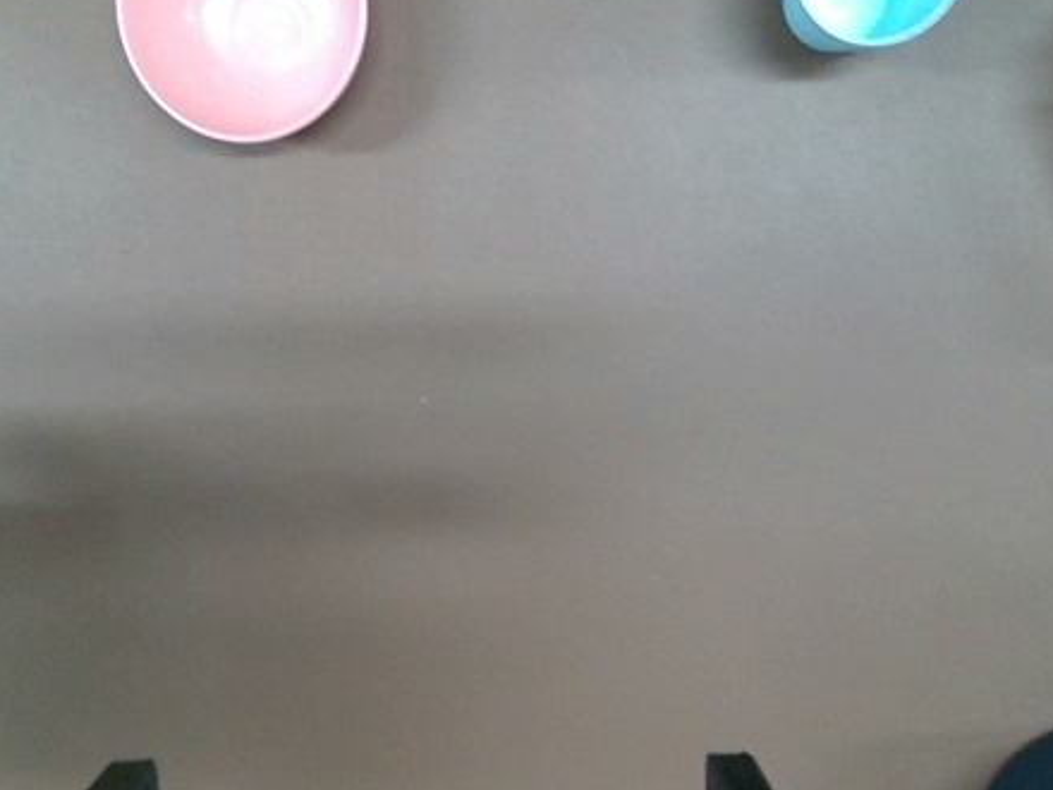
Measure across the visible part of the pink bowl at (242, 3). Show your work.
Actual size ≈ 13.2 cm
Edges: (116, 2), (367, 2)
Size in pixels = 367 - 116 = 251 px
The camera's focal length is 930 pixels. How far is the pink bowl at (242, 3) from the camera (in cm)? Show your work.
Depth = focal length * actual size / size in pixels = 930 * 13.2 / 251 = 48.9 cm
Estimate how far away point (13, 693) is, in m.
0.643
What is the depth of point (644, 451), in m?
0.553
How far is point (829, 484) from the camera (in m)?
0.545
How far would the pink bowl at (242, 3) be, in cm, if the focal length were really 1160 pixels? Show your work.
Depth = focal length * actual size / size in pixels = 1160 * 13.2 / 251 = 61.0 cm
